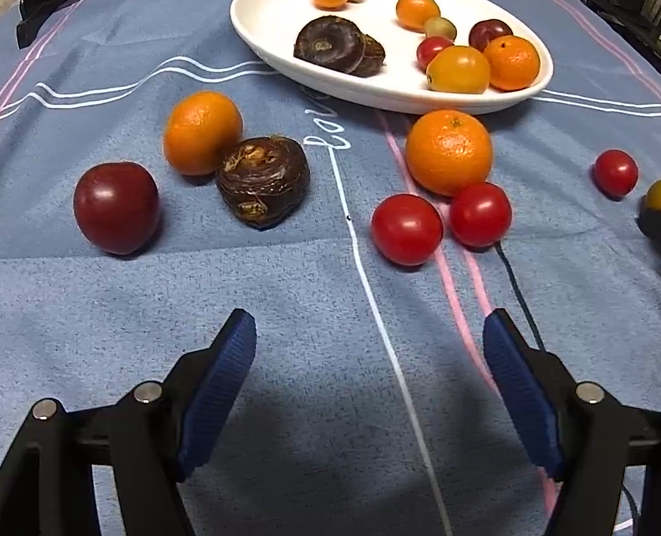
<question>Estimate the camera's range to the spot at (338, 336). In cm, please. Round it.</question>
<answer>Around 15 centimetres</answer>
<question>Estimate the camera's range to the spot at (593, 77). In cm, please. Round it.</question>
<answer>Around 29 centimetres</answer>
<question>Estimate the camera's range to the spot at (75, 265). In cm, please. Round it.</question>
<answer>Around 15 centimetres</answer>
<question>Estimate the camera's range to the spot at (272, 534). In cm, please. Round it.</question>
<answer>Around 11 centimetres</answer>
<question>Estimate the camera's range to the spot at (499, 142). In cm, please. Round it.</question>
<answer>Around 22 centimetres</answer>
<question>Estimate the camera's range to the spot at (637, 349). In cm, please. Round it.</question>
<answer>Around 15 centimetres</answer>
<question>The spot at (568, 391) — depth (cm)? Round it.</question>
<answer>Around 7 centimetres</answer>
